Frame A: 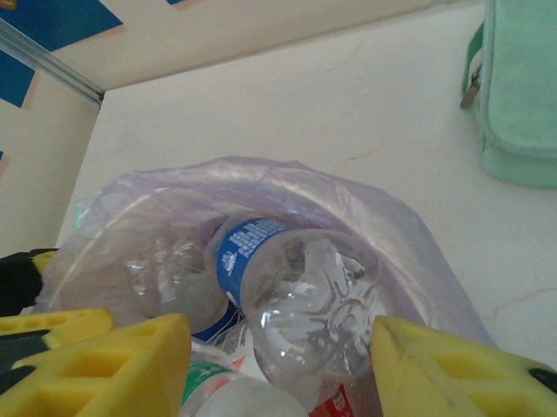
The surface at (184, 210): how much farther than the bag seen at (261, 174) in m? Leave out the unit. 0.053
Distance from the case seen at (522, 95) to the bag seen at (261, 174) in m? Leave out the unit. 0.306
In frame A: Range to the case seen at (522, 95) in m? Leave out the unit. 0.332
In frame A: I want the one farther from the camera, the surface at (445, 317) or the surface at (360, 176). surface at (360, 176)
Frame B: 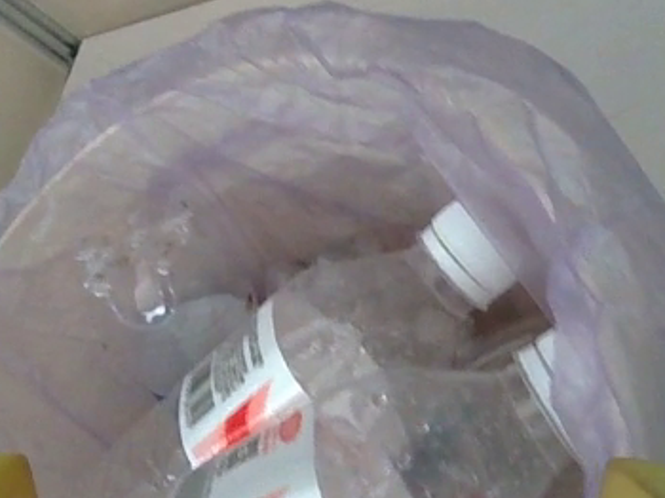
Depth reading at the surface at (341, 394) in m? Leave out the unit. 0.210
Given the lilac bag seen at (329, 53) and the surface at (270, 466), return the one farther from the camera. lilac bag seen at (329, 53)
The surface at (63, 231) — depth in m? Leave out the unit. 0.286
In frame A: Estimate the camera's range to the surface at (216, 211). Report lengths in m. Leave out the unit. 0.229
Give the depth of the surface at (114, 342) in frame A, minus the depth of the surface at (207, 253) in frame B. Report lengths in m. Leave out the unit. -0.233
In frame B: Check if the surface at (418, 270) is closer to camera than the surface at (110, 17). Yes
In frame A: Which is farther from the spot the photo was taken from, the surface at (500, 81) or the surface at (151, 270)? surface at (500, 81)
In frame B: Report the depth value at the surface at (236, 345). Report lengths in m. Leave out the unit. 0.259
